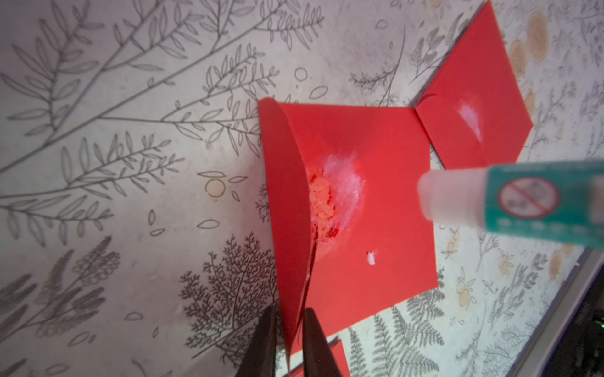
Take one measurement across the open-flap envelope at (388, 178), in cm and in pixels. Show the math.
True size ≈ 12.2 cm
Edge pixels: (357, 106), (435, 286)
Size in pixels = √((435 - 357)² + (286 - 106)²) = 196 px
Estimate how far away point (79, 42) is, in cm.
6.7
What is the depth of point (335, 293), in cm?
10.8
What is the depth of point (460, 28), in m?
0.137
